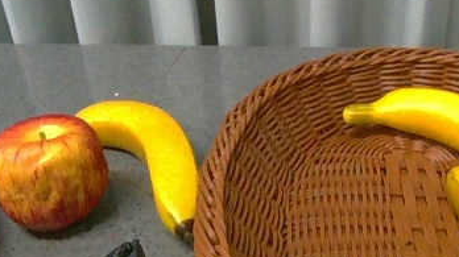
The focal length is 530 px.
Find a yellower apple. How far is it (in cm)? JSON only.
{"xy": [45, 161], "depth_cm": 31.7}
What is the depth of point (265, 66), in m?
0.59
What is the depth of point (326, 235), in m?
0.32
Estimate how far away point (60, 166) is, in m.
0.32
